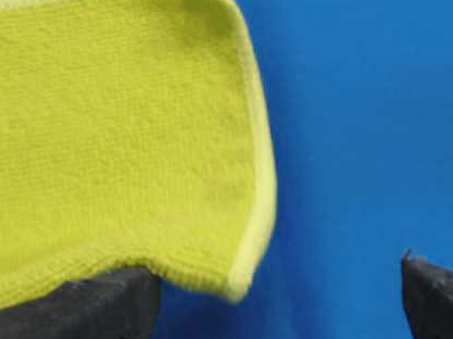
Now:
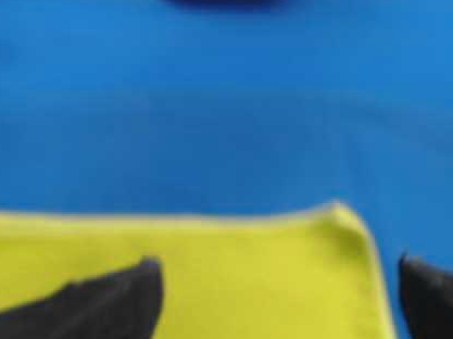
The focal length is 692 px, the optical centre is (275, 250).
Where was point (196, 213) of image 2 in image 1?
out of view
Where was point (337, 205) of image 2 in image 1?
out of view
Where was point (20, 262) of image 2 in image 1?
out of view
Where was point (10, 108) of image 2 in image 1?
out of view
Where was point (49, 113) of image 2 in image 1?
out of view
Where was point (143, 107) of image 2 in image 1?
out of view
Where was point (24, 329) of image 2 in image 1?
on the gripper
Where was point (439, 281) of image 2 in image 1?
on the gripper
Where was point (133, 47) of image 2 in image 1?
out of view
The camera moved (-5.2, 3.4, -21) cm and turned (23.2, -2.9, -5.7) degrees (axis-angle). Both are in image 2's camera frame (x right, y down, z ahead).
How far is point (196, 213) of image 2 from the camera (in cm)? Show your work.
Same point in image 1: out of view, so can't triangulate
Depth by eye ≈ 47.5 cm
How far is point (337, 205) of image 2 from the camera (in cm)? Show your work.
Same point in image 1: out of view, so can't triangulate
Depth by eye ≈ 47.1 cm
